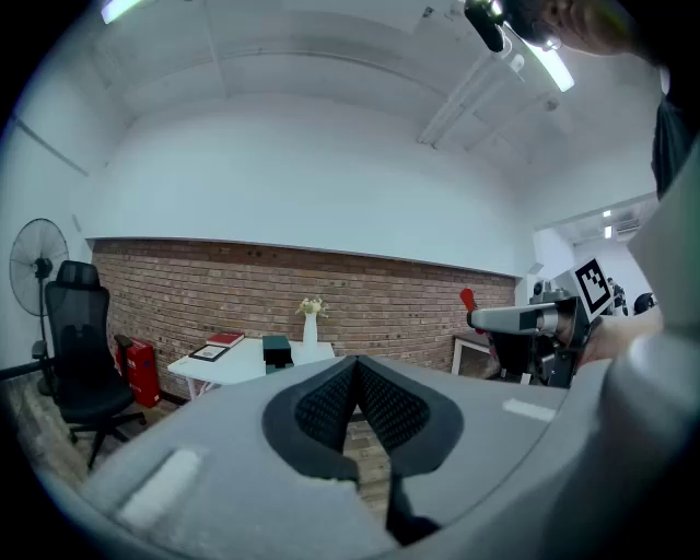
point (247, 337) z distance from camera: 3.5 ft.
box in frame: YES.
